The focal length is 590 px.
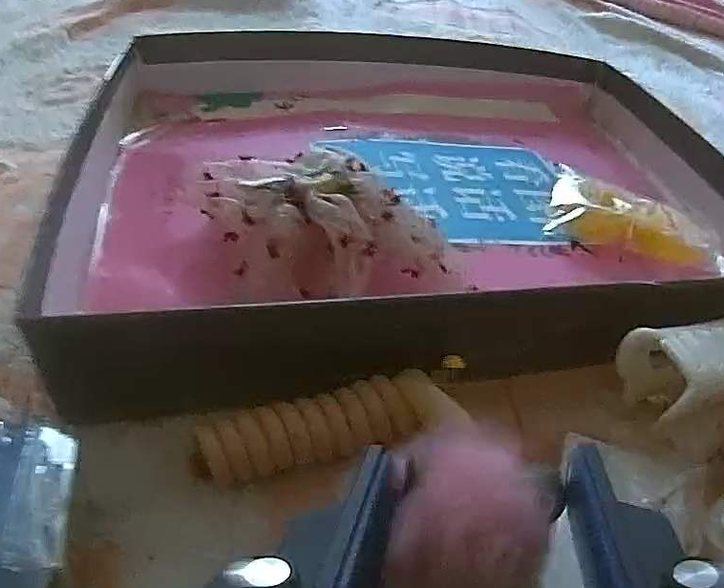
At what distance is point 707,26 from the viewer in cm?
74.9

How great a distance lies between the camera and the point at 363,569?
0.082 m

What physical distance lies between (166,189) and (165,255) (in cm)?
4.5

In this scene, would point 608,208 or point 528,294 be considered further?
point 608,208

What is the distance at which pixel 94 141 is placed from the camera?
22.1 centimetres

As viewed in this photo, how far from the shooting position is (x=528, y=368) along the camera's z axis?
7.05 inches

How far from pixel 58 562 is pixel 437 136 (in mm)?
266

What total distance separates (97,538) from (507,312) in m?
0.124

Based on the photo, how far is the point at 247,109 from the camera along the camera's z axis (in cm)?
30.6

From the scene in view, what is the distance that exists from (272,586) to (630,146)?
0.338 m

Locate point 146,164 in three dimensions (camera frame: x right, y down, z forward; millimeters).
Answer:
(-100, -59, 253)

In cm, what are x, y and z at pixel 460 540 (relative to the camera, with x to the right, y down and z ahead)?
(1.7, 4.4, 9.8)

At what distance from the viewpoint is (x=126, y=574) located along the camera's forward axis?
12.0cm

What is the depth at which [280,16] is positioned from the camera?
446 millimetres

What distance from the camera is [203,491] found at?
0.462 ft

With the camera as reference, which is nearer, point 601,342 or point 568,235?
point 601,342

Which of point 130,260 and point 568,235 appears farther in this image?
point 568,235
